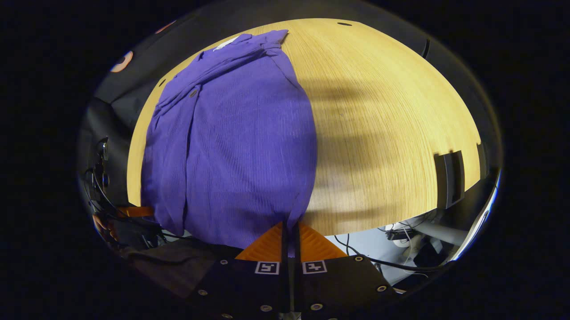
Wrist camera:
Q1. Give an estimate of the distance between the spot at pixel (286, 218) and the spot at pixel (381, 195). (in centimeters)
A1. 10.0 centimeters.

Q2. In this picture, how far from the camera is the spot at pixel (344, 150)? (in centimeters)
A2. 13.4 centimeters.

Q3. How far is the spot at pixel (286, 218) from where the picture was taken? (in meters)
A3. 0.136 meters.

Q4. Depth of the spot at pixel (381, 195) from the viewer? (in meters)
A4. 0.119 meters.

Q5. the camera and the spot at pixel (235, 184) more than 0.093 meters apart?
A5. Yes.

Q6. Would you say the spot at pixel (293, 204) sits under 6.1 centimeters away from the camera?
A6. No.

